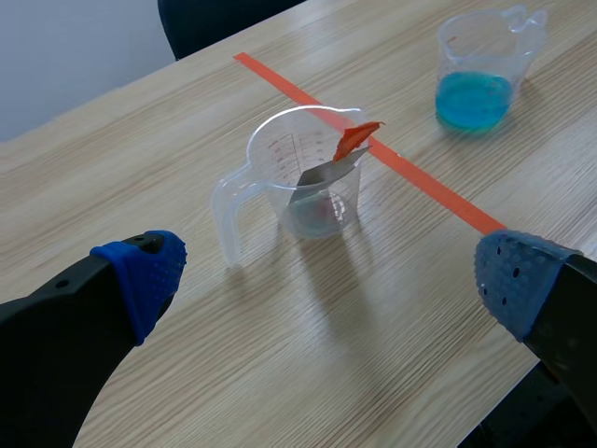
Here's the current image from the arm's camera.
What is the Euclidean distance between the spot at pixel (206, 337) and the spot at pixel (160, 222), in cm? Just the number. 14.0
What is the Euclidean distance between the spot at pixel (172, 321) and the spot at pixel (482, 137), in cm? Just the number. 35.3
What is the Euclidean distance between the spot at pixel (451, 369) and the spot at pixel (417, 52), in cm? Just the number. 41.9
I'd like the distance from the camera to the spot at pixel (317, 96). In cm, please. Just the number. 46.5
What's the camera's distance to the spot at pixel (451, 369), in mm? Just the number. 255
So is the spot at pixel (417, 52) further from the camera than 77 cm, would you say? No
